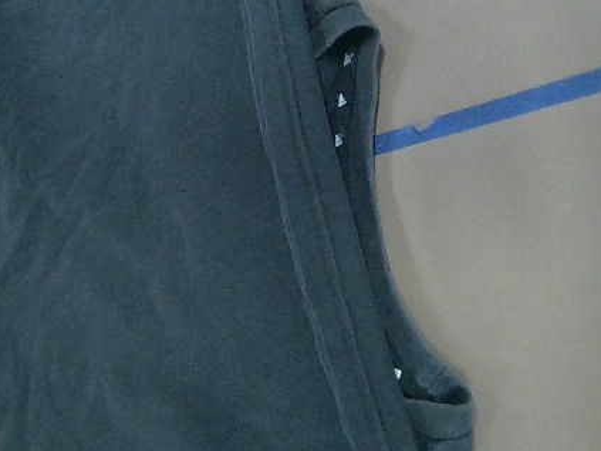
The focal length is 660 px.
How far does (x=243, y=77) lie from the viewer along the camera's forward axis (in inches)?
14.15

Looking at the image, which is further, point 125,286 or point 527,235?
point 125,286

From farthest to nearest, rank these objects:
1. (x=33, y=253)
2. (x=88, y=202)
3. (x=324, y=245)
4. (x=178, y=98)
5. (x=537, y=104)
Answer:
(x=33, y=253)
(x=88, y=202)
(x=178, y=98)
(x=324, y=245)
(x=537, y=104)

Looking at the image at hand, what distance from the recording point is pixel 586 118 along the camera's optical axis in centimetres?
28.3

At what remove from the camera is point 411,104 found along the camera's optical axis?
320 millimetres

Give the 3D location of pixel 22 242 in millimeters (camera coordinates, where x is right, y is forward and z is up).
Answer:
(-197, 453, -12)

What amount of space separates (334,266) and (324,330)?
0.107 ft

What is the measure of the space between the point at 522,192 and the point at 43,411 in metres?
0.342

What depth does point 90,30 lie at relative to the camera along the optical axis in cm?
41.8

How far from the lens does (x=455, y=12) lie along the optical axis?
308 mm

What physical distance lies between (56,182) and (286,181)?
0.597 ft

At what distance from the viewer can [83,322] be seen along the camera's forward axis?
0.424 meters

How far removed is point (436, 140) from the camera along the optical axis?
1.032 ft

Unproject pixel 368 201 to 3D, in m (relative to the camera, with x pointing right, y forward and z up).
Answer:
(0.033, 0.327, 0.012)

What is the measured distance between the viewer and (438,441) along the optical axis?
0.309 metres

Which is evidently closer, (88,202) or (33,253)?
(88,202)

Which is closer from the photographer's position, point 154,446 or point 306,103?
point 306,103

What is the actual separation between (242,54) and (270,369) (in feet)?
0.564

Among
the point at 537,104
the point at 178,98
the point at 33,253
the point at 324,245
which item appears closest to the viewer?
the point at 537,104

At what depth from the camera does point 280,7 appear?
339 millimetres

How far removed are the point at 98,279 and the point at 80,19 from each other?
0.174 metres

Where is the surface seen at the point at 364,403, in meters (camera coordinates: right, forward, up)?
(0.030, 0.325, -0.085)

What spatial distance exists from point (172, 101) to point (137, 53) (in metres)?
0.044
